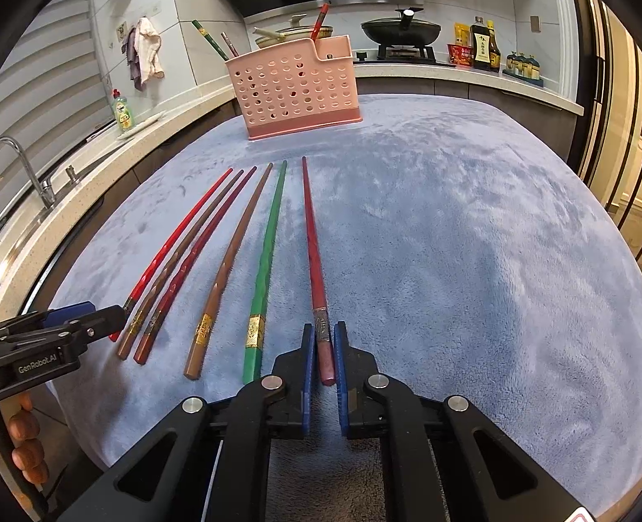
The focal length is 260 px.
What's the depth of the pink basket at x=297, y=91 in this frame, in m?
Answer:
0.313 meters
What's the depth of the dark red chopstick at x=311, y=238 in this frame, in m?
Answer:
0.174 meters
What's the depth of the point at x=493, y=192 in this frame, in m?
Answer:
0.178 meters
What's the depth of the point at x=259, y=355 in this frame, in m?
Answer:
0.121 meters
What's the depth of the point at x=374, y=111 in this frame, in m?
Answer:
0.379 meters
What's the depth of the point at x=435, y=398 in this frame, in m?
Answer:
0.091 meters
